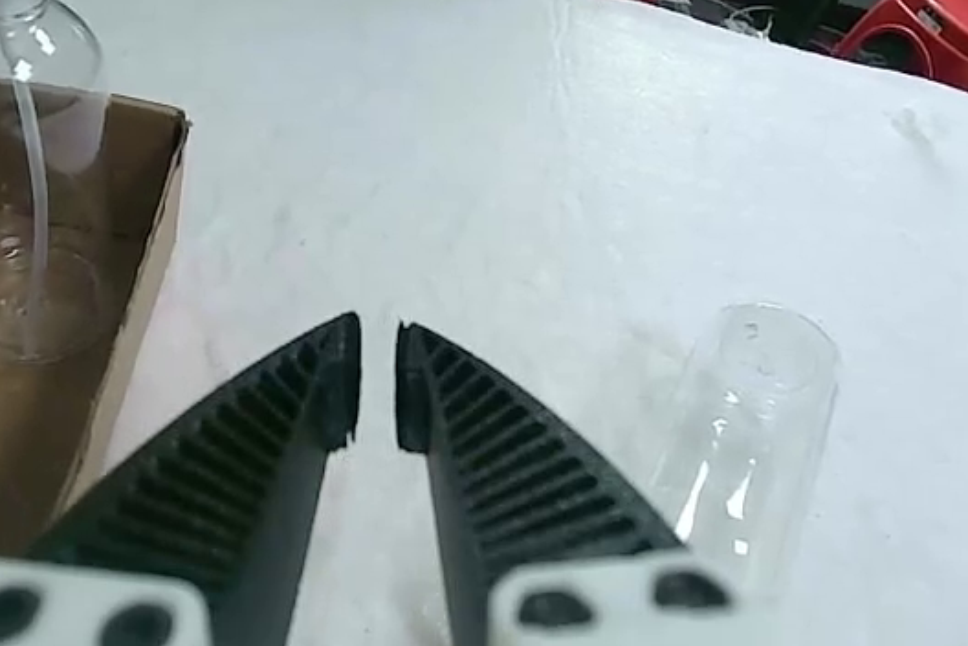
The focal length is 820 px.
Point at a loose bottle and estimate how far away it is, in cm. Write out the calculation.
Pixel: (739, 441)
Edge pixels: (682, 423), (819, 465)
Size in the image = √((819 - 682)² + (465 - 423)²) = 143 px
Physical size ≈ 4.4 cm
Distance = focal length · physical size / size in the image = 820 · 4.4 / 143 = 25.2 cm
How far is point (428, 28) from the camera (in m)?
0.385
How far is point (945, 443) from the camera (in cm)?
27.6
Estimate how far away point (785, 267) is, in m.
0.321
